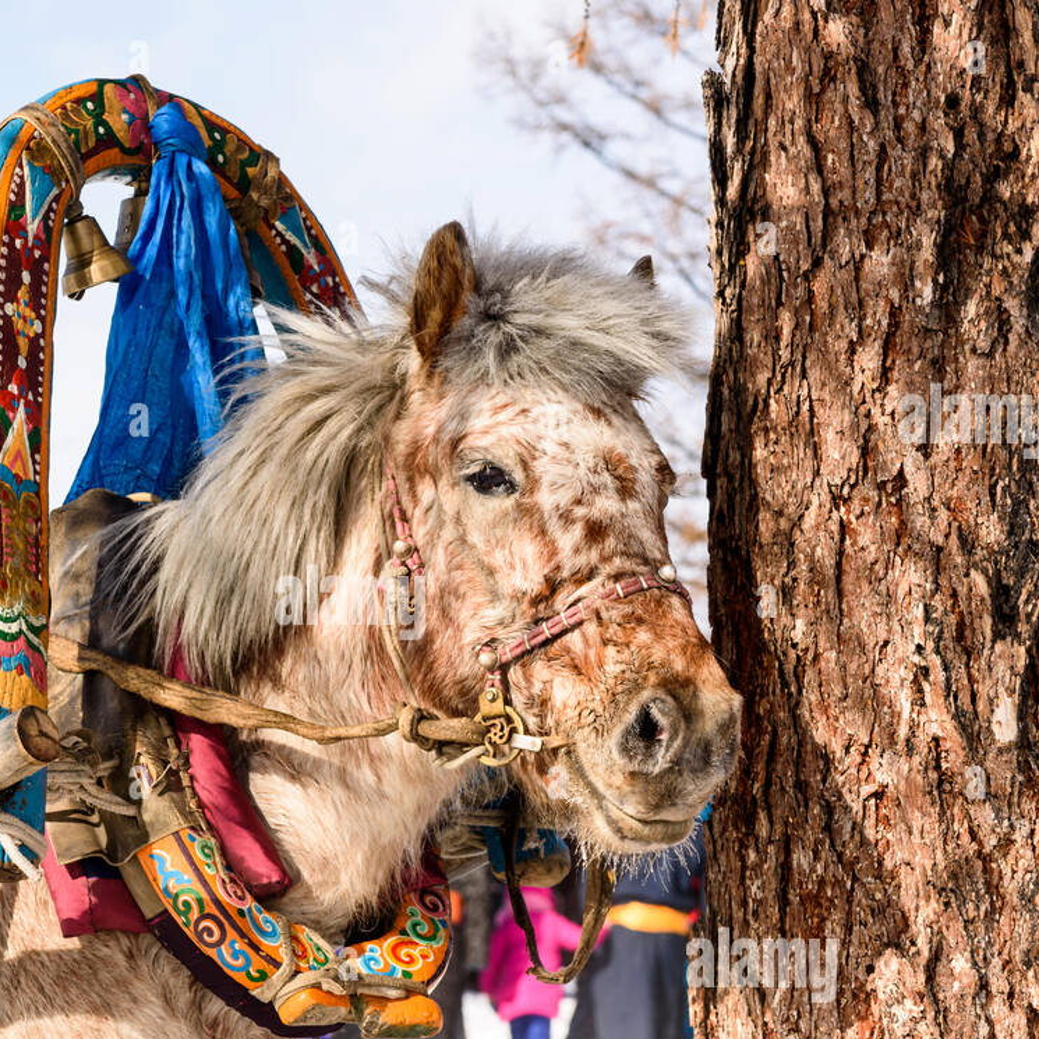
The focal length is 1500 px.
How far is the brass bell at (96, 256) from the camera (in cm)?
273.6
